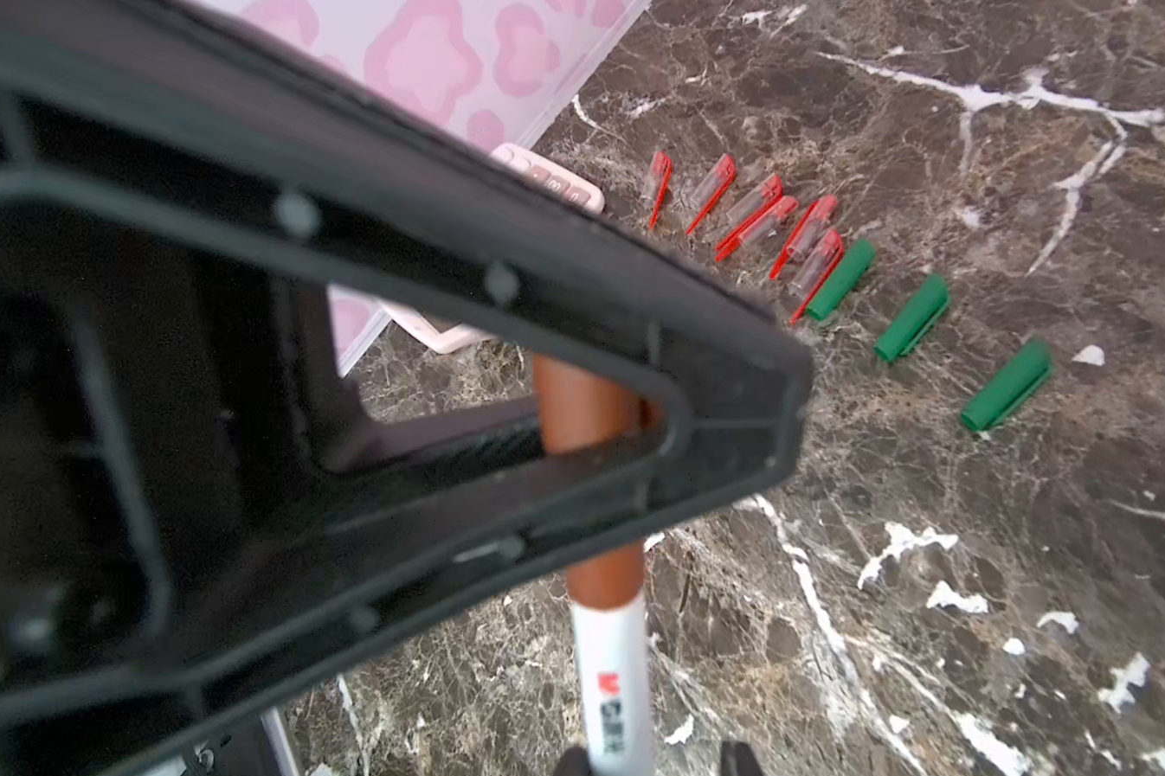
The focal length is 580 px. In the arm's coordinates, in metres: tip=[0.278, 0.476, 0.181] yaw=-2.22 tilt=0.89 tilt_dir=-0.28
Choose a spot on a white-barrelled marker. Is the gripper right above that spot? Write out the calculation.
White-barrelled marker: at (615, 710)
Spot straight below the gripper: (645, 728)
Error right in the picture ≈ 0.004 m
Error up in the picture ≈ 0.004 m
Picture right, in the arm's axes = (cos(yaw), sin(yaw)) = (cos(-2.22), sin(-2.22)) = (-0.605, -0.797)
Picture up, in the arm's axes = (-sin(yaw), cos(yaw)) = (0.797, -0.605)
Move = error right × picture right + error up × picture up = 0.004 × (-0.605, -0.797) + 0.004 × (0.797, -0.605) = (0.001, -0.006) m
Target = tip + move = (0.278, 0.476) + (0.001, -0.006) = (0.279, 0.470) m
Distance to move = √(0.001² + (-0.006)²) = 0.006 m
Lined up (within 0.02 m)? 0.006 < 0.02, so yes
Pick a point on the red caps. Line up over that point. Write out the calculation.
Red caps: at (763, 221)
Spot straight below the gripper: (645, 728)
Error right in the picture ≈ -0.007 m, after correcting for the viewing angle (in raw pixels, the point is right of the landing spot)
Error up in the picture ≈ 0.208 m
Picture right, in the arm's axes = (cos(yaw), sin(yaw)) = (cos(-2.22), sin(-2.22)) = (-0.605, -0.797)
Picture up, in the arm's axes = (-sin(yaw), cos(yaw)) = (0.797, -0.605)
Move = error right × picture right + error up × picture up = -0.007 × (-0.605, -0.797) + 0.208 × (0.797, -0.605) = (0.170, -0.120) m
Target = tip + move = (0.278, 0.476) + (0.170, -0.120) = (0.448, 0.356) m
Distance to move = √(0.170² + (-0.120)²) = 0.208 m
Lined up before moving (within 0.02 m)? 0.208 ≥ 0.02, so no
